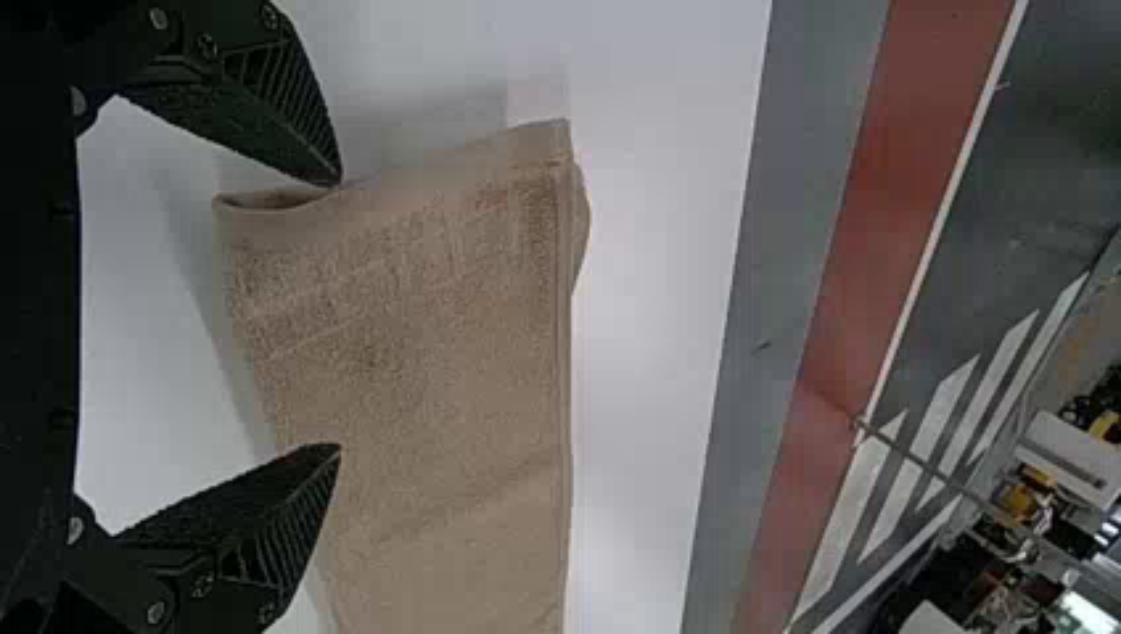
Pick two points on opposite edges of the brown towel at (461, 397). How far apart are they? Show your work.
Real size ≈ 16.3 cm
Edge pixels: (278, 439), (567, 373)
Size in the image = √((567 - 278)² + (439 - 373)²) = 296 px
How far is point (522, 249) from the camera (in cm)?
29.2
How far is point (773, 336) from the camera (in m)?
2.242
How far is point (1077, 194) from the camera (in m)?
3.650
